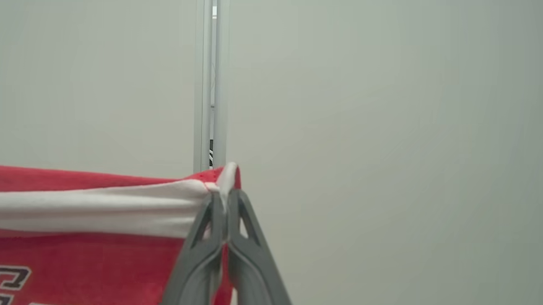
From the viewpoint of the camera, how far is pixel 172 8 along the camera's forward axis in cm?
49.9

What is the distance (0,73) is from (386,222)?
74.0cm

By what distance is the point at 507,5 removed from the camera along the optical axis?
48.2 cm

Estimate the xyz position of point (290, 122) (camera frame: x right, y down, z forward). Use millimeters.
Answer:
(28, -49, 501)

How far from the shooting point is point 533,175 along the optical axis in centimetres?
48.6

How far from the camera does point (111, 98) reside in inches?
19.78

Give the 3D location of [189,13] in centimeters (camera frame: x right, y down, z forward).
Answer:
(-13.9, -23.7, 49.8)

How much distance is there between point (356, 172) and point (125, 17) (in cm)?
47.1

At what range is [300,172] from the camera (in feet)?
1.65

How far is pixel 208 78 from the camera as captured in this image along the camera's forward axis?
1.635 feet

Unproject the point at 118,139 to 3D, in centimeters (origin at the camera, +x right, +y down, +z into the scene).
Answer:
(-26.9, -2.3, 50.3)

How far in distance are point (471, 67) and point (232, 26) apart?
36.2 cm

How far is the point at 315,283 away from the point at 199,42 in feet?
1.43

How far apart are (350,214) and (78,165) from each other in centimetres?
47.7

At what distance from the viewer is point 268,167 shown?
50.2 cm

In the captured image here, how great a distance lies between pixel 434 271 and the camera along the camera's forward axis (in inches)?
19.72

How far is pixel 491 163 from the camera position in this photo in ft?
1.60

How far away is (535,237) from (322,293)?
0.32 m
